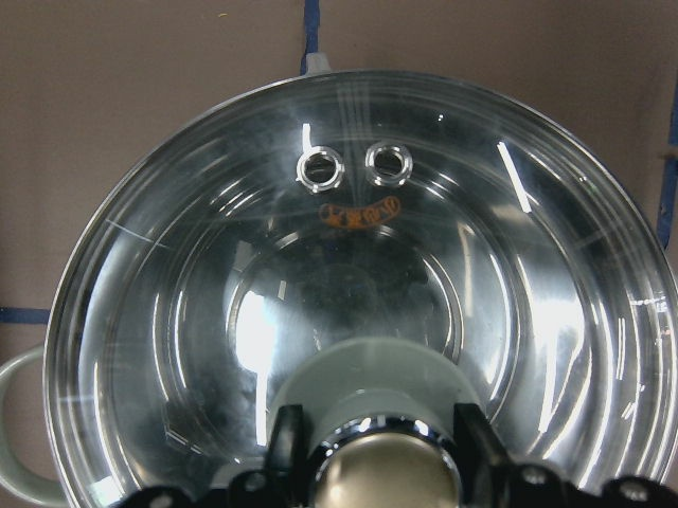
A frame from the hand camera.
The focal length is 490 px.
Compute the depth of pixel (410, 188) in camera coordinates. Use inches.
7.9 in from the camera.
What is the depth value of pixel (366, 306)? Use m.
0.206 m from the camera.
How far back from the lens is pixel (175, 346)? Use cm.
Close to 20.3 cm.
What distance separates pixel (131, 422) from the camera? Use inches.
That's 7.7 in.
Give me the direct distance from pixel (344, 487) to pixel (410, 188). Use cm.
I get 11.8 cm.
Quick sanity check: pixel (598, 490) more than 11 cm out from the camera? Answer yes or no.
Yes.
